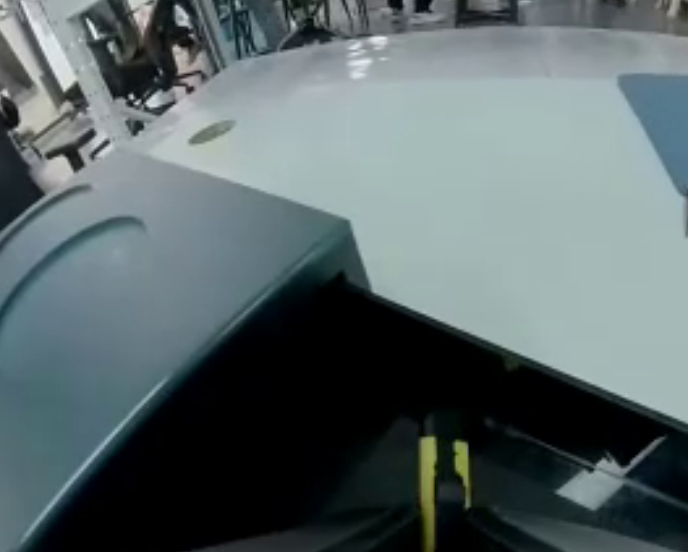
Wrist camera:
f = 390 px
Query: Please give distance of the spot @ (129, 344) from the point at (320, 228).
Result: 6.2 cm
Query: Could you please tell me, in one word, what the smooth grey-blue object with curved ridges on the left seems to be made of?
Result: Plastic
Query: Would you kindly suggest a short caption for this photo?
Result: Gripper beside a pale tabletop
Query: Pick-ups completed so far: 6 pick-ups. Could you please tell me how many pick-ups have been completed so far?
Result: So far, 6 pick-ups have been completed.
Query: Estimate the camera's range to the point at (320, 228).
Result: 11.9 cm
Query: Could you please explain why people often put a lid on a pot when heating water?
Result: A lid keeps the heat in, so the water boils faster and uses less energy.
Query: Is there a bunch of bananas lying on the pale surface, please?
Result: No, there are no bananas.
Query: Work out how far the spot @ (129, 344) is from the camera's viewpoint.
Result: 10.7 cm
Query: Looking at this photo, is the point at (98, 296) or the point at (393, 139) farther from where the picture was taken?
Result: the point at (393, 139)
